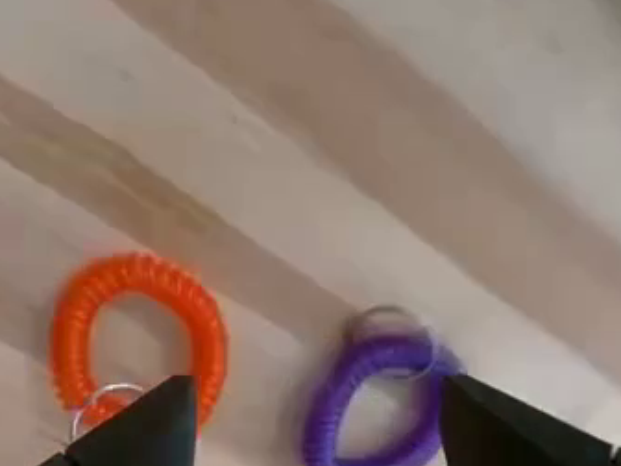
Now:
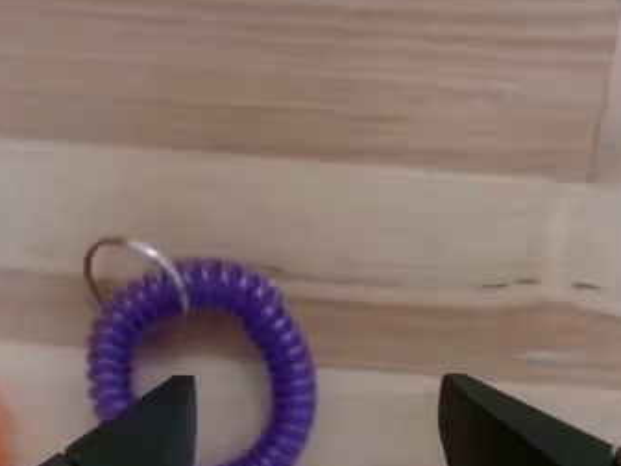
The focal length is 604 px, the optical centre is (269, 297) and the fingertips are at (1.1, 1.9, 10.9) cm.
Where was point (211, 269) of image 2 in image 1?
[447, 355]
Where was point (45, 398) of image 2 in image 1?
[270, 371]
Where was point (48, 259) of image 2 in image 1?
[344, 290]
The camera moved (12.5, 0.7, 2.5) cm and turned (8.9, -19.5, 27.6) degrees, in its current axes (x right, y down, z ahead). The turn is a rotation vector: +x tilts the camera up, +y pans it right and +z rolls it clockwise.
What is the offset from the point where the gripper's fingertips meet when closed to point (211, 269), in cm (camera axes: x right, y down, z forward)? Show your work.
Same point in image 1: (447, 355)
Lens distortion: small
Without the rotation = (447, 355) rotated by (-8.9, 19.5, -27.6) degrees = (738, 304)
Parallax in x = 738 − 211 = 527 px
Pixels from centre = 738 − 269 = 469 px
Depth = (focal length × move right − pixels from centre × move ahead) / parallax = (604 × 12.5 − 469 × 2.5) / 527 = (7550 − 1172.5) / 527 = 6377.5 / 527 = 12.1 cm
Right of the camera = (x − centre x) × depth / focal length = (211 − 269) × 12.1 / 604 = -1.2 cm
Down from the camera = (y − centre y) × depth / focal length = (269 − 297) × 12.1 / 604 = -0.6 cm
From the fingertips = (right, down, depth) − fingertips = (-1.2, -0.6, 12.1) − (1.1, 1.9, 10.9) = (-2.3, -2.5, 1.2) cm
Would the fingertips close on that exact spot? no
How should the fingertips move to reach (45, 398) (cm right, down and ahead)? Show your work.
Same point in image 1: (270, 371)
Lens distortion: small
Without the rotation = (270, 371) rotated by (-8.9, 19.5, -27.6) degrees = (543, 413)
Parallax in x = 543 − 45 = 498 px
Pixels from centre = 543 − 269 = 274 px
Depth = (focal length × move right − pixels from centre × move ahead) / parallax = (604 × 12.5 − 274 × 2.5) / 498 = (7550 − 685) / 498 = 6865 / 498 = 13.8 cm
Right of the camera = (x − centre x) × depth / focal length = (45 − 269) × 13.8 / 604 = -5.1 cm
Down from the camera = (y − centre y) × depth / focal length = (398 − 297) × 13.8 / 604 = 2.3 cm
From the fingertips = (right, down, depth) − fingertips = (-5.1, 2.3, 13.8) − (1.1, 1.9, 10.9) = (-6.2, 0.4, 2.9) cm
Would the fingertips close on that exact spot? no
